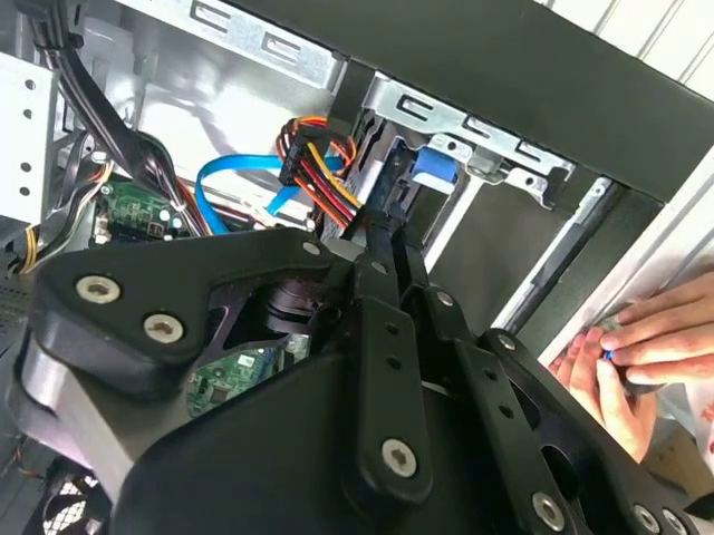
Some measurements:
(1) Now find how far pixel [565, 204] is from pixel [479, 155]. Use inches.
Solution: 1.5 inches
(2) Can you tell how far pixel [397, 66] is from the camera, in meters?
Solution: 0.139 meters
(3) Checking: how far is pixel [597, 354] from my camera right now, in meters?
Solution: 0.405 meters
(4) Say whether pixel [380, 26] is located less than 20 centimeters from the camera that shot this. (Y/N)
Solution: Y
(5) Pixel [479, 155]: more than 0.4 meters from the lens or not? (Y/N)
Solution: N
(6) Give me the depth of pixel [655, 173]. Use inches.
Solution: 6.2 inches
